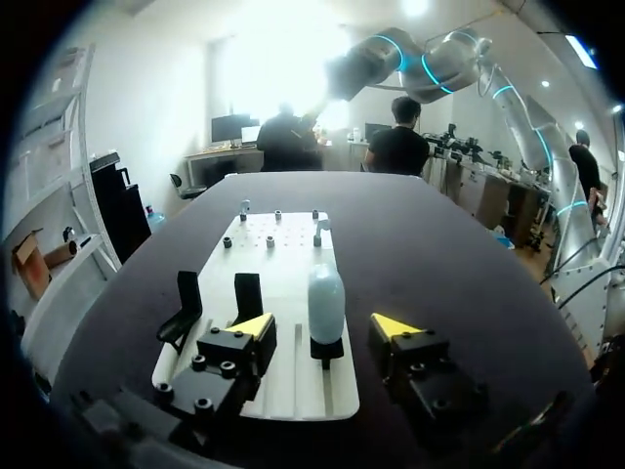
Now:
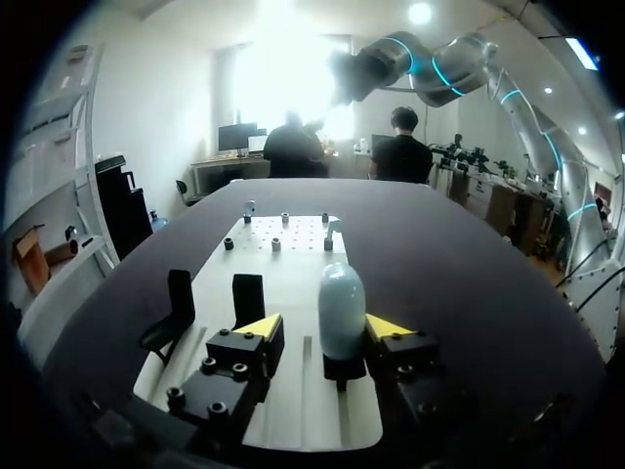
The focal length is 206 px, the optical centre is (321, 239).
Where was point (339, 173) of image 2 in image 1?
[333, 162]
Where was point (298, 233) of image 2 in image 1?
[290, 230]
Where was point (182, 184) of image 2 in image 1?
[176, 177]
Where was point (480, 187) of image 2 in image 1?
[474, 177]
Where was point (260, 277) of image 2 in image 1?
[257, 275]
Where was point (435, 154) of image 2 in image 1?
[429, 144]
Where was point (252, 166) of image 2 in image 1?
[245, 157]
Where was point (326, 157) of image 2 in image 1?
[319, 147]
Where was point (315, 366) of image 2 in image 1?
[305, 348]
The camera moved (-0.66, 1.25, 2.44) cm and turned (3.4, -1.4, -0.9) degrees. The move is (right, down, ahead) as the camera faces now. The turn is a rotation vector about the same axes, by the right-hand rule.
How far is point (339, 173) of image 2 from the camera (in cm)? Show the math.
Same point in image 1: (333, 162)
Lens distortion: small
With the camera's turn undone = (333, 162) rotated by (-3.4, 1.4, 0.9) degrees = (339, 176)
Parallax in y = 176 - 173 = 3 px, too small to triangulate
Depth by eye ~ 247.5 cm
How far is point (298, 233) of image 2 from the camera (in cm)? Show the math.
Same point in image 1: (290, 230)
Lens distortion: small
With the camera's turn undone = (290, 230) rotated by (-3.4, 1.4, 0.9) degrees = (295, 242)
Parallax in y = 242 - 233 = 9 px, too small to triangulate
Depth by eye ~ 27.5 cm
